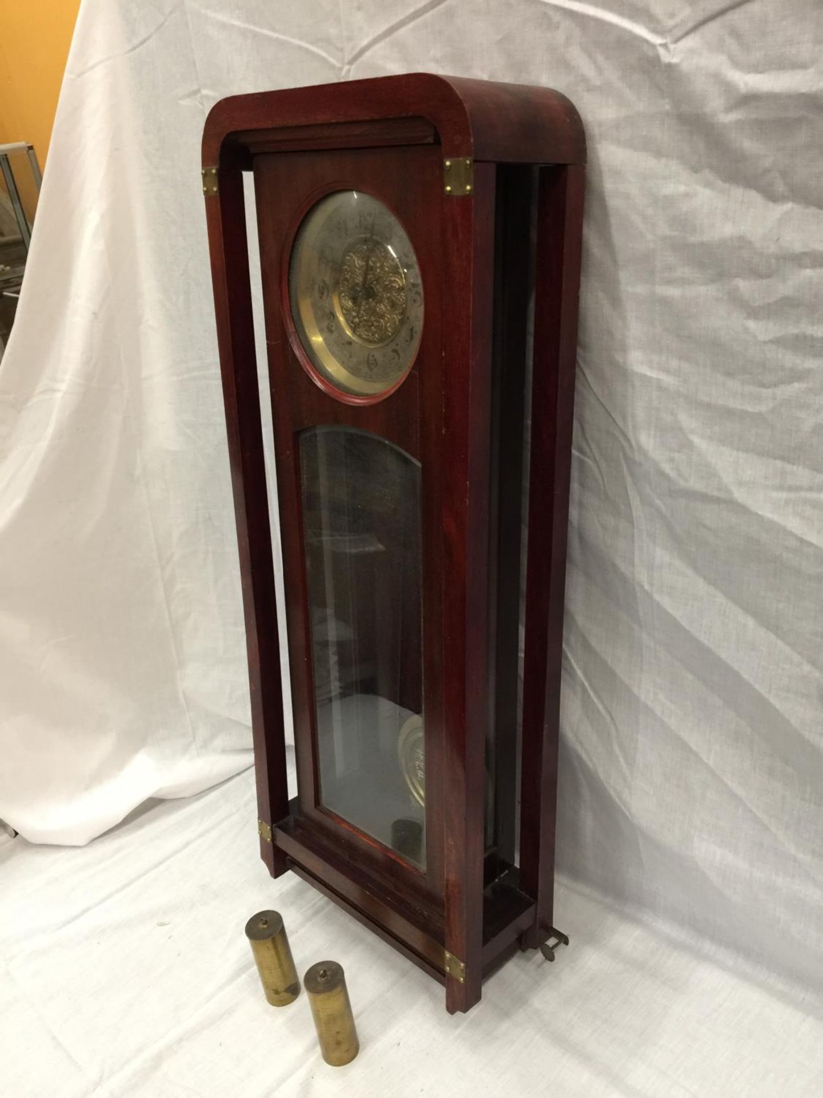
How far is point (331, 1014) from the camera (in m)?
0.953
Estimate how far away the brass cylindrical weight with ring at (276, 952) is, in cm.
103.3
